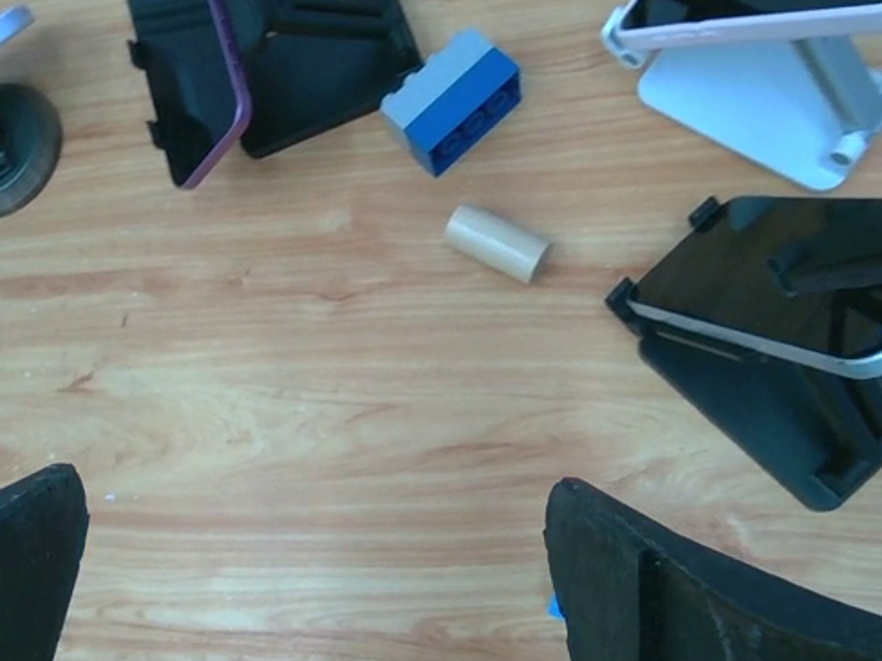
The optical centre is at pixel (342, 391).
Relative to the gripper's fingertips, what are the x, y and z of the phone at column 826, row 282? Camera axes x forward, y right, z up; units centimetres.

(11.2, 17.0, 5.5)

